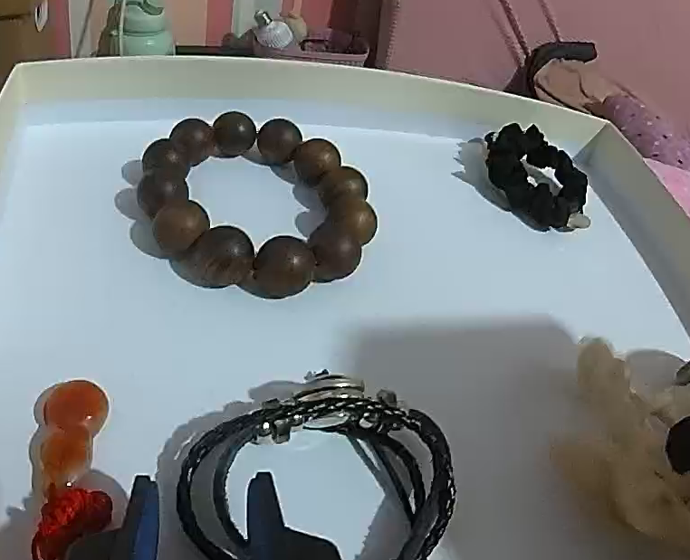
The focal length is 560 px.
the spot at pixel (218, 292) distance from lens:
7.1 in
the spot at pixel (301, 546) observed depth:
3.4 in
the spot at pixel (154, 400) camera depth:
5.8 in
